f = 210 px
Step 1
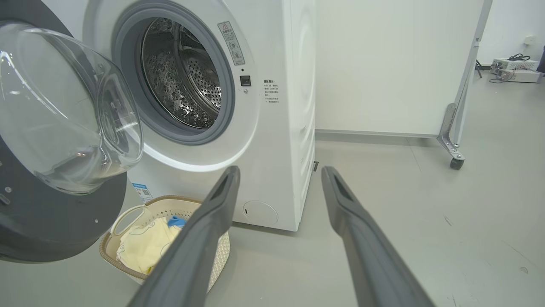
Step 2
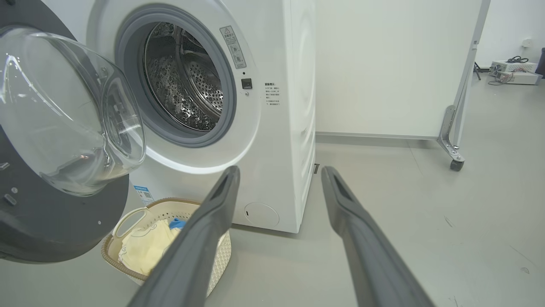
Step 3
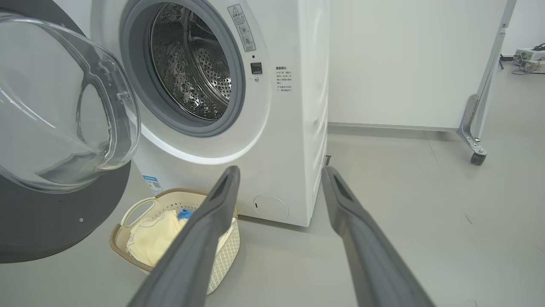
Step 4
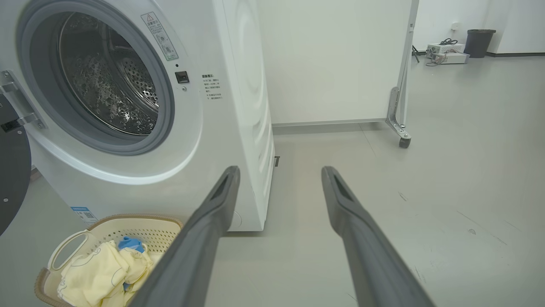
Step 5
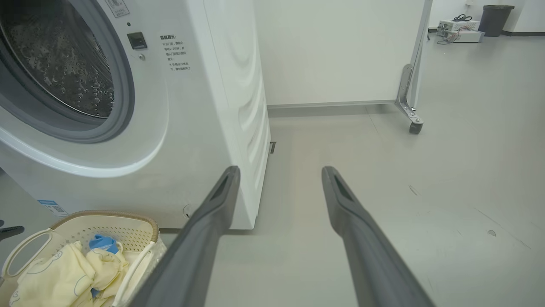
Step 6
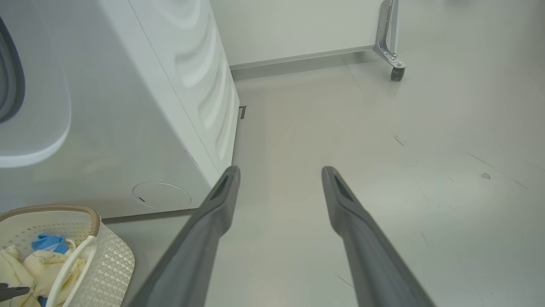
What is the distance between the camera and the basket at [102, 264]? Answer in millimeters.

329 mm

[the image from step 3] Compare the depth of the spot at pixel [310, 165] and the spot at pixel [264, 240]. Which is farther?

the spot at pixel [264, 240]

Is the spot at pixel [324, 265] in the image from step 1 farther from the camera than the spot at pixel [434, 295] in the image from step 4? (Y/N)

Y

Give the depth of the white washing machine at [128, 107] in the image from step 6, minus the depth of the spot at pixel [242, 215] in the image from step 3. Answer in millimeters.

-447 mm

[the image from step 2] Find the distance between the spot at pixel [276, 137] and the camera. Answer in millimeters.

479 mm

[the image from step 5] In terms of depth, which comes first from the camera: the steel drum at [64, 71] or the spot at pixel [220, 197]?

the spot at pixel [220, 197]

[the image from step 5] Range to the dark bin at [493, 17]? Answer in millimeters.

1826 mm

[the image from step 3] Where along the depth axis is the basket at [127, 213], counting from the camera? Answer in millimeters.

547 mm

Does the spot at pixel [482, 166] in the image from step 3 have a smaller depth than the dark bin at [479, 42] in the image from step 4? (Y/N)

Y

